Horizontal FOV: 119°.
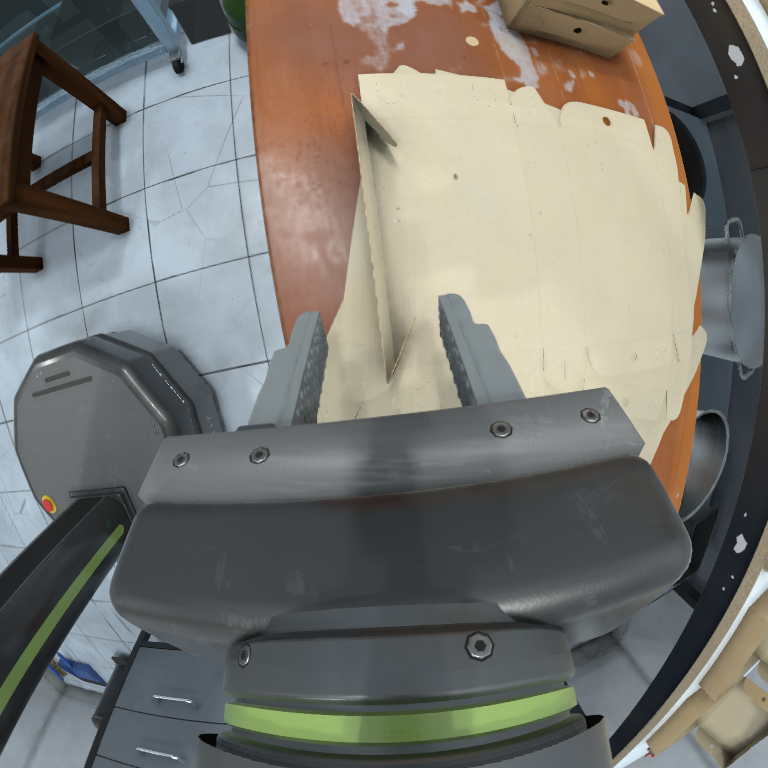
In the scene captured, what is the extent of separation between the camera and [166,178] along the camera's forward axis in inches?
27.47

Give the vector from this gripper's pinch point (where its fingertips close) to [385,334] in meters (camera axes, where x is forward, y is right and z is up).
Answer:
(0.064, 0.002, 0.003)

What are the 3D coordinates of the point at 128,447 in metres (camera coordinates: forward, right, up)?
(0.581, -0.489, -0.122)

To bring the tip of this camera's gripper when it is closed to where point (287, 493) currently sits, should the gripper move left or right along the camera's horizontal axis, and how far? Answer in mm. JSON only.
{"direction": "left", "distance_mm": 17}

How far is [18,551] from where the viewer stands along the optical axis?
858 millimetres

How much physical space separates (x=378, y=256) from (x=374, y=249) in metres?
0.01

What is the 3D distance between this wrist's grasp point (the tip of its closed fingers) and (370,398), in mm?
108

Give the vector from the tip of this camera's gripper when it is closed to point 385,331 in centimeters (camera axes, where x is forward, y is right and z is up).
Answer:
(6.5, 0.2, 0.5)

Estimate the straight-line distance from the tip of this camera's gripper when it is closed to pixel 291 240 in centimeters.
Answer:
11.6

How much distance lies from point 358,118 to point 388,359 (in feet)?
0.52

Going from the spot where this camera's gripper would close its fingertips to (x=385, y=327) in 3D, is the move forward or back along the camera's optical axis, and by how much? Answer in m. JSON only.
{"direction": "forward", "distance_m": 0.066}

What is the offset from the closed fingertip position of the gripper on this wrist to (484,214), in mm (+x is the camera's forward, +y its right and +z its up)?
(79, 74, 95)

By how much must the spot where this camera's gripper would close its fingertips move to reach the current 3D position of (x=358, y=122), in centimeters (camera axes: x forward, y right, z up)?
(2.9, -1.5, 13.6)

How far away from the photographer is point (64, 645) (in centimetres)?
99.1

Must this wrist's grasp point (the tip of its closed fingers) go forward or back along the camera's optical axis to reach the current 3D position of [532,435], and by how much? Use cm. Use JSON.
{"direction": "back", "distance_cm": 9.3}

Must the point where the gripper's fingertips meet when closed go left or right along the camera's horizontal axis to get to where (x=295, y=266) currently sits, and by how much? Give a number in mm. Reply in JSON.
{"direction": "left", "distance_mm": 59}

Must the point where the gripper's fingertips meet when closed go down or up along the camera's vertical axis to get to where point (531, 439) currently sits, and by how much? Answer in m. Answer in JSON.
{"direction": "down", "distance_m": 0.038}

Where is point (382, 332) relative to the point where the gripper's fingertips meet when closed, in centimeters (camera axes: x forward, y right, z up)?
(5.3, 0.0, 0.3)

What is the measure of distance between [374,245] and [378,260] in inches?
0.49

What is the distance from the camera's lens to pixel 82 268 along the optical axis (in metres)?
0.71
